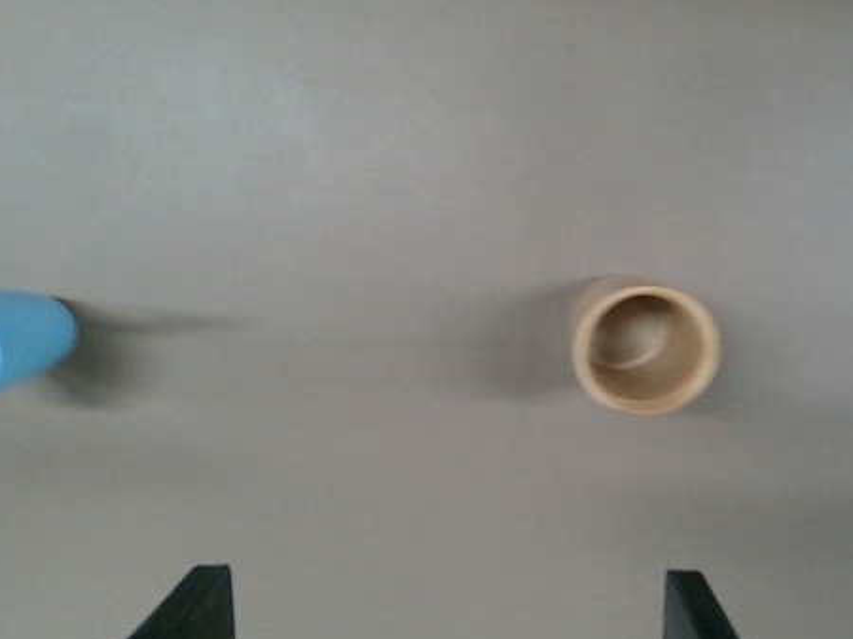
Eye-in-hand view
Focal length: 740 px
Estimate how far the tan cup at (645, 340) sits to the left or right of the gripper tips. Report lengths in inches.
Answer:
Right by 4.7 in
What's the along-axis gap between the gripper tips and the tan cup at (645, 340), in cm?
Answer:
Approx. 39.1 cm
